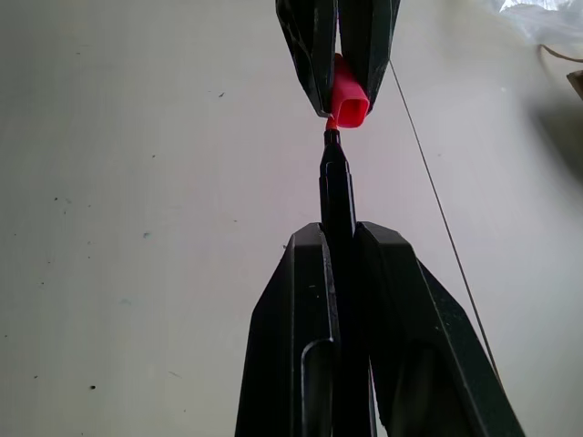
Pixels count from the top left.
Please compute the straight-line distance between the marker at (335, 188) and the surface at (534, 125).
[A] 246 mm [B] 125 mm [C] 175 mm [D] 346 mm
D

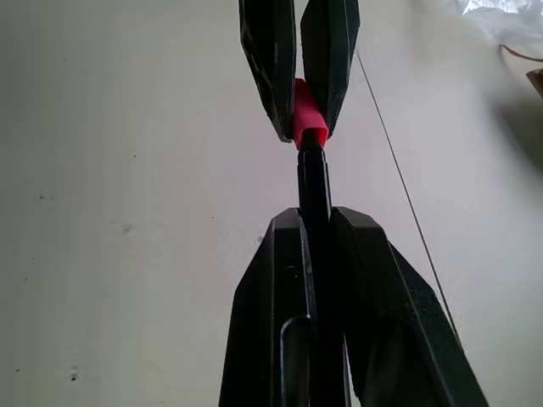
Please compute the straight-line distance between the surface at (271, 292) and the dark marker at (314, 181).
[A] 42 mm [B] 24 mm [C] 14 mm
A

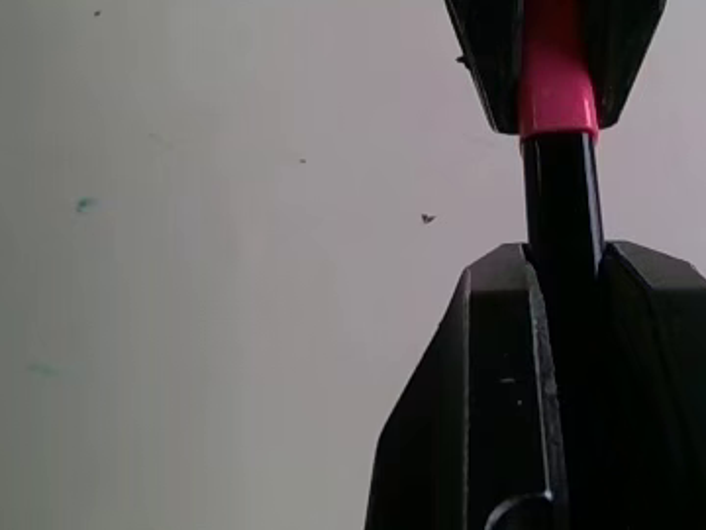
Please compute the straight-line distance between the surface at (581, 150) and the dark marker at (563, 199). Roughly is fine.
7 mm.

